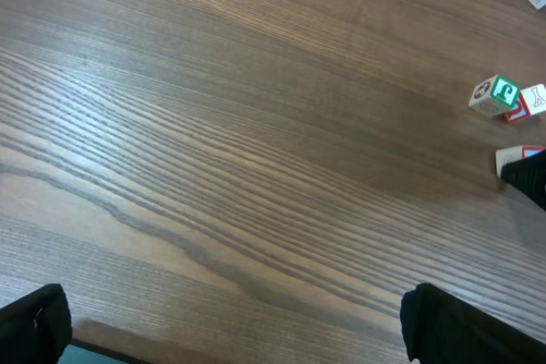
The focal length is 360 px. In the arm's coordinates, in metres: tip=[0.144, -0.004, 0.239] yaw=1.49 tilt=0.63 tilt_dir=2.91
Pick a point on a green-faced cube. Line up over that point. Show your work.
Green-faced cube: at (496, 92)
Spot straight below the gripper: (212, 256)
Offset right in the picture ≈ 0.291 m
Offset up in the picture ≈ 0.170 m
Picture right, in the arm's axes = (cos(yaw), sin(yaw)) = (cos(1.49), sin(1.49)) = (0.081, 0.997)
Picture up, in the arm's axes = (-sin(yaw), cos(yaw)) = (-0.997, 0.081)
Move = offset right × picture right + offset up × picture up = 0.291 × (0.081, 0.997) + 0.170 × (-0.997, 0.081) = (-0.146, 0.304) m
New position = tip + move = (0.144, -0.004) + (-0.146, 0.304) = (-0.002, 0.300) m
Distance to move = √((-0.146)² + 0.304²) = 0.337 m
Lined up before moving (within 0.02 m)? 0.337 ≥ 0.02, so no
